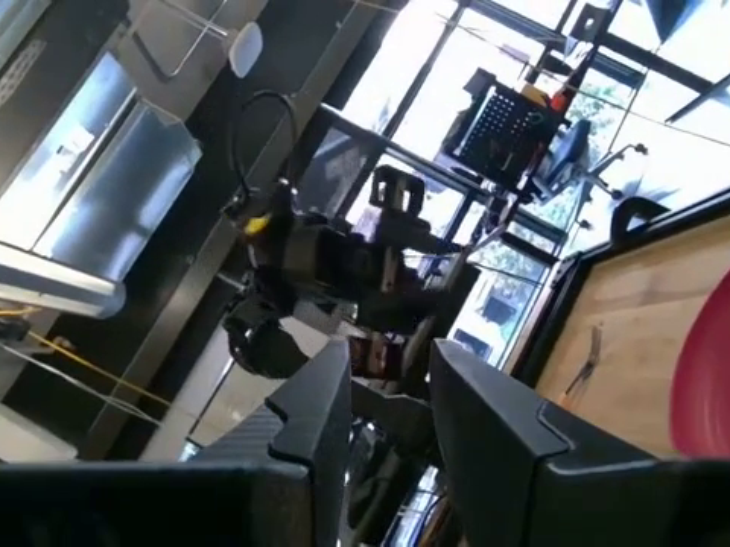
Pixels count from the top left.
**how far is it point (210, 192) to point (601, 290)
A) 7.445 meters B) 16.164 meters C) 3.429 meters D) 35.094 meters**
C

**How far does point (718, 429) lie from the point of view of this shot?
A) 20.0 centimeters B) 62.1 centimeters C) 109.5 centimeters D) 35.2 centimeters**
D

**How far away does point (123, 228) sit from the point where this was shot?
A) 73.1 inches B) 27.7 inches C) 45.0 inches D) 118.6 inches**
D

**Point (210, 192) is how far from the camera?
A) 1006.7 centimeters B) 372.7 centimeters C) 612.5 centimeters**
B

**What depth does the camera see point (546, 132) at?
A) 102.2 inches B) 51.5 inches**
A

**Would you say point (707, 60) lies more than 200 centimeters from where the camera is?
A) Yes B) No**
A

